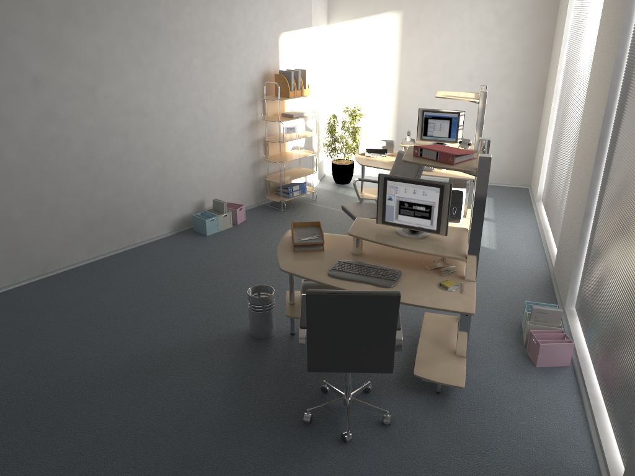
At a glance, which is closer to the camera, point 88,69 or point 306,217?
point 88,69

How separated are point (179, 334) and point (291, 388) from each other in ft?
3.68

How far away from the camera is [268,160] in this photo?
266 inches

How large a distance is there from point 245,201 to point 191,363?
3.27m

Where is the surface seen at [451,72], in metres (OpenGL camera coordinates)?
(1.84, 2.27, -7.53)

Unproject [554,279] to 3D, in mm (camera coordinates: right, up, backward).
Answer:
(2221, -392, -5149)

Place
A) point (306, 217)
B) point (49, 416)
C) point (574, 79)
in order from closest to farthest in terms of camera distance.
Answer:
1. point (49, 416)
2. point (574, 79)
3. point (306, 217)

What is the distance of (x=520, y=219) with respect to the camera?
6.67 meters

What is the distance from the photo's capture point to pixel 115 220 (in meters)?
5.68

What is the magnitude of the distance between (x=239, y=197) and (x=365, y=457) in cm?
429

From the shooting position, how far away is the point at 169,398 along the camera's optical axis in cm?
364

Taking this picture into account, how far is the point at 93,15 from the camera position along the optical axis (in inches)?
196

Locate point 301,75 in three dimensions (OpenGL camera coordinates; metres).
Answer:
(-0.20, 1.99, -6.72)

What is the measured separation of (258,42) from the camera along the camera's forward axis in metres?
6.45

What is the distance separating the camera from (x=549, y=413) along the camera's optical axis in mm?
3503

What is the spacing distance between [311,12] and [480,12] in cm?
222

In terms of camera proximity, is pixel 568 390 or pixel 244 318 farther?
pixel 244 318

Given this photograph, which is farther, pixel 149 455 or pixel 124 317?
pixel 124 317

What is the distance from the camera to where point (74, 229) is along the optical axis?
537 centimetres

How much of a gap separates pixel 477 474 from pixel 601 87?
2.98 meters

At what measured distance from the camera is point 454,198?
6025 mm

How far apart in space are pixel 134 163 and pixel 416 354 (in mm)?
3469

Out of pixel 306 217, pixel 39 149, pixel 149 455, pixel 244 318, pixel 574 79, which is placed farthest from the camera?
pixel 306 217
